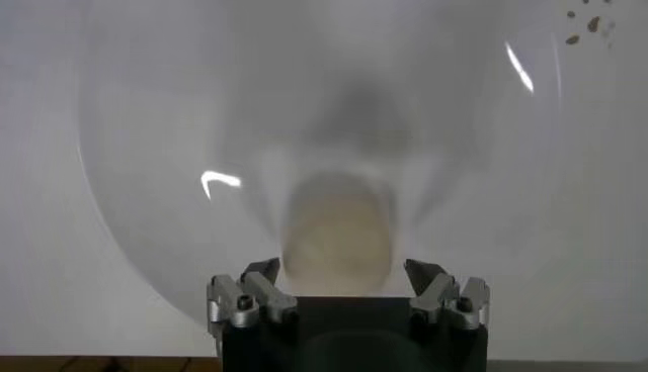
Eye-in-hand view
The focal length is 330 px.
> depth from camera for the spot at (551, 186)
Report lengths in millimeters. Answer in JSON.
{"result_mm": 274}
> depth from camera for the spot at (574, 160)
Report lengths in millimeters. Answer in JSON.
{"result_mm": 271}
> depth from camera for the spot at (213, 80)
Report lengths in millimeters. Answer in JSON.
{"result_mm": 220}
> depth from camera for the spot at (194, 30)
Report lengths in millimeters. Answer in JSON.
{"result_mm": 209}
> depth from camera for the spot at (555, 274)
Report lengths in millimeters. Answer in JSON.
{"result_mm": 295}
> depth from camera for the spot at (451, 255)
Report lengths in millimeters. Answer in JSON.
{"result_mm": 276}
